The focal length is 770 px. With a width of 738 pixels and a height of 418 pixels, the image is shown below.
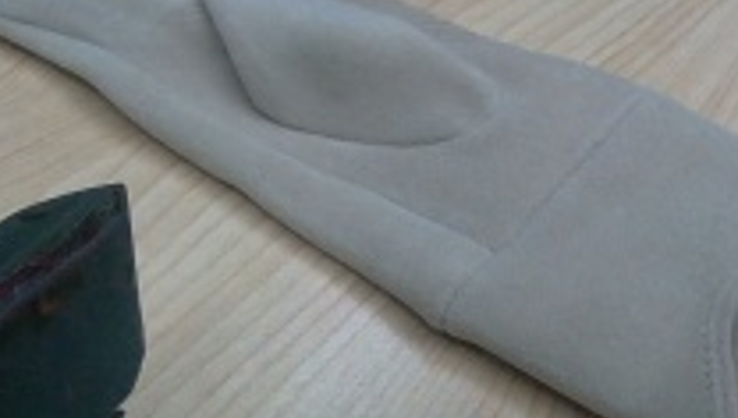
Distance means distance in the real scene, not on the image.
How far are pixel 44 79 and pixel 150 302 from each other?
8.6 cm

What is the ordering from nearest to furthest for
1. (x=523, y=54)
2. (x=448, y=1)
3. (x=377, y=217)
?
1. (x=377, y=217)
2. (x=523, y=54)
3. (x=448, y=1)

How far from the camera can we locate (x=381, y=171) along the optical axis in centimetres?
17.7

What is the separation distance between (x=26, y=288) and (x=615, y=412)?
99 mm

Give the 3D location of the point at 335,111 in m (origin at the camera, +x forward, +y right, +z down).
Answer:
(0.184, -0.008, -0.023)

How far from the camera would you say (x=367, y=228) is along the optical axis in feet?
0.538

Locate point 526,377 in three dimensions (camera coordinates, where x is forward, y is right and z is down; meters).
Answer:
(0.141, 0.029, 0.031)

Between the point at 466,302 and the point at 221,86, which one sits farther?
the point at 221,86

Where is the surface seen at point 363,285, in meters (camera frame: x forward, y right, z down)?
(0.157, -0.001, 0.015)

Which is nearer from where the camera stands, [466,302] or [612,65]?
[466,302]

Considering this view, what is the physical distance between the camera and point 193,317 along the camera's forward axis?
152 millimetres

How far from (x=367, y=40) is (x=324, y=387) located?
0.083 metres

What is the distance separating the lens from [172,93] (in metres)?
0.195

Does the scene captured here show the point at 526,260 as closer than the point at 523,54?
Yes

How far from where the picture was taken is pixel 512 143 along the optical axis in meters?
0.176

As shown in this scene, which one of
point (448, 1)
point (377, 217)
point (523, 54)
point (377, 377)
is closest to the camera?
point (377, 377)

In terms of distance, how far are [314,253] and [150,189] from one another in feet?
0.138

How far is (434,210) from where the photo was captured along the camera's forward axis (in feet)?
0.545

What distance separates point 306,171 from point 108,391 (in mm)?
98

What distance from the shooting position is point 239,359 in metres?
0.144

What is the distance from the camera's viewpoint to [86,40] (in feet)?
0.685

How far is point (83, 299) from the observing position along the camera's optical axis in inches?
3.13

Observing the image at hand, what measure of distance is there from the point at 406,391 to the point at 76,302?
0.242 feet
